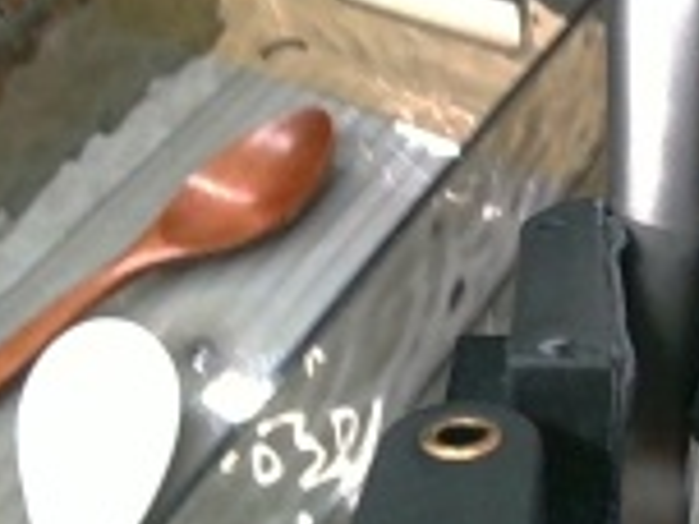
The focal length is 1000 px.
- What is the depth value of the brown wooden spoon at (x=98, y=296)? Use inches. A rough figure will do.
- ~13 inches
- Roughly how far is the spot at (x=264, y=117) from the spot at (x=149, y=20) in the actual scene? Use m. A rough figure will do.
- ~0.05 metres
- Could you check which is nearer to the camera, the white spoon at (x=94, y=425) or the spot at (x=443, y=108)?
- the white spoon at (x=94, y=425)
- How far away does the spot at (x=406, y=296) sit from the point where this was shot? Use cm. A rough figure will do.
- ~24 centimetres
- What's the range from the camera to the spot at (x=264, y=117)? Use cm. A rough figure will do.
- ~38 centimetres
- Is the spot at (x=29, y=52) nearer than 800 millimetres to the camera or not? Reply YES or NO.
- YES
